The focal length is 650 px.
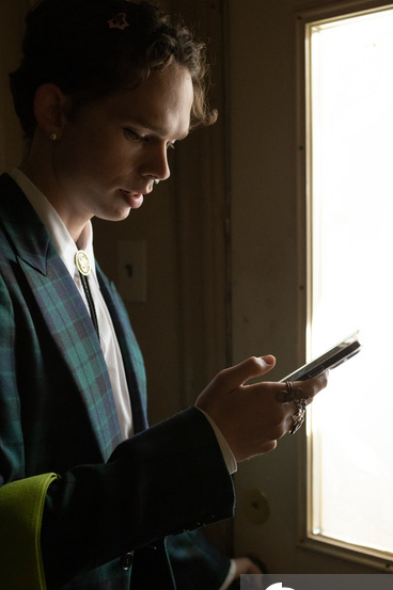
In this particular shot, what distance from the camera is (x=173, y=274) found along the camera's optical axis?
1412 mm

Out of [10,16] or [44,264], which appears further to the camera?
[10,16]

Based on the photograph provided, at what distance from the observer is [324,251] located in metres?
1.21

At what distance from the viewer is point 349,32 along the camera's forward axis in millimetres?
1150

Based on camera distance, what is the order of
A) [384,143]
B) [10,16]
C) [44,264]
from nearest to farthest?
[44,264] < [384,143] < [10,16]

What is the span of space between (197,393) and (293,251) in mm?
374

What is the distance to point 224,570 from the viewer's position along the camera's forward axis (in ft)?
3.69

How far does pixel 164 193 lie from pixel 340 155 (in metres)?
0.40

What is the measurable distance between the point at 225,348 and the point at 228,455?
597 millimetres

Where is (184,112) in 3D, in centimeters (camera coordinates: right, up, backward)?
(-2, 25, -91)

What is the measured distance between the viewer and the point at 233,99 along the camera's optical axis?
1.30 m

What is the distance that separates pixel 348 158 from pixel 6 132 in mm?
727

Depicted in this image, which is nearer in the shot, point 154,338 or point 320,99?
point 320,99

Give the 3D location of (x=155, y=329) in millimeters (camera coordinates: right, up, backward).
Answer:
(-93, -77, -1455)

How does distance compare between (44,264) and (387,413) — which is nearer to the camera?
(44,264)

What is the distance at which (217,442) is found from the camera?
74 cm

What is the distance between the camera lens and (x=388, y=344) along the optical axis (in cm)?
113

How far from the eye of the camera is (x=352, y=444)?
1.18 m

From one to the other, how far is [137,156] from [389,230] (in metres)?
0.48

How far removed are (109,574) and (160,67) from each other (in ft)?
2.21

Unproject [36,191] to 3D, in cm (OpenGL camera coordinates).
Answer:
(-22, 14, -88)

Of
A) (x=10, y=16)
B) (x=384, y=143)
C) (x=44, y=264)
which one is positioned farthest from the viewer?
(x=10, y=16)

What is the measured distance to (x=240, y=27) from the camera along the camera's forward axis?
4.20 feet
